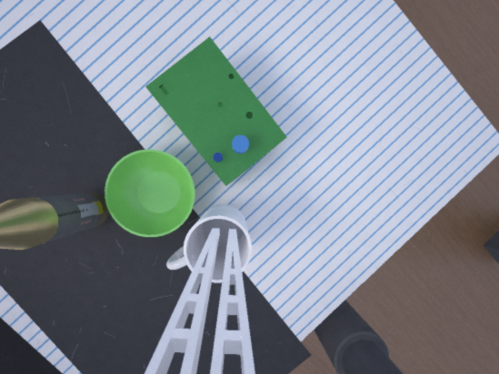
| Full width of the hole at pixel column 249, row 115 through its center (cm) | 0.9 centimeters |
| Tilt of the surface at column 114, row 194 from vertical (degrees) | 26° |
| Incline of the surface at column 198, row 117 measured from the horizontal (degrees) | 0° |
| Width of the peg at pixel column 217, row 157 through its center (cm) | 1.1 centimeters |
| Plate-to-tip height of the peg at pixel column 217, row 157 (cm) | 0.6 centimeters |
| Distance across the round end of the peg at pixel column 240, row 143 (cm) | 2.0 centimeters |
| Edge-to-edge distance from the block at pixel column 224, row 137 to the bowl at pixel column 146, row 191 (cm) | 2.7 centimeters |
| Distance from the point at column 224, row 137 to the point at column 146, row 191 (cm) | 15.2 centimeters |
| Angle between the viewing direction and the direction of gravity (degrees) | 4° |
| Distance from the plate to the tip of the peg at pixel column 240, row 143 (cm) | 1.6 centimeters |
